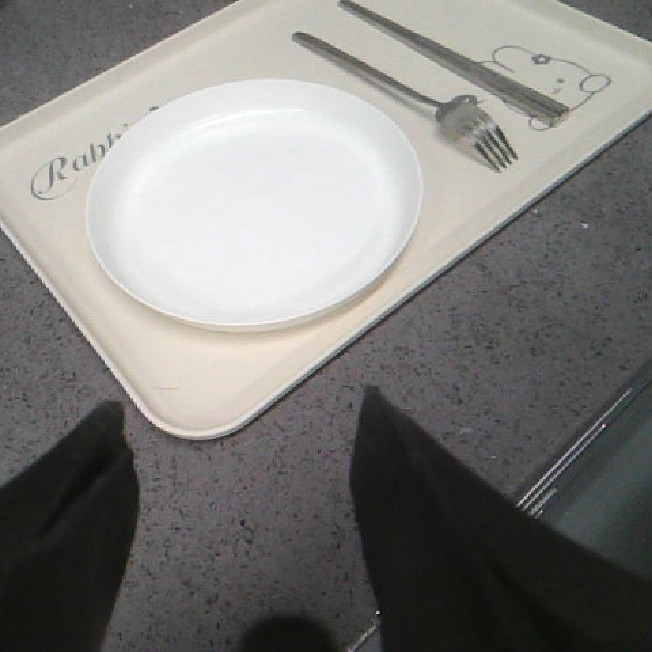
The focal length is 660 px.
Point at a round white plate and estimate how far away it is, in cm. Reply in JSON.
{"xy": [256, 203], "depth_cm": 37.7}
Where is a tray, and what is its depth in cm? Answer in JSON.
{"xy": [201, 383], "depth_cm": 31.5}
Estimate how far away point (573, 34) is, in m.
0.43
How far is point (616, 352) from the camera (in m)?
0.30
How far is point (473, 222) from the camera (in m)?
0.35
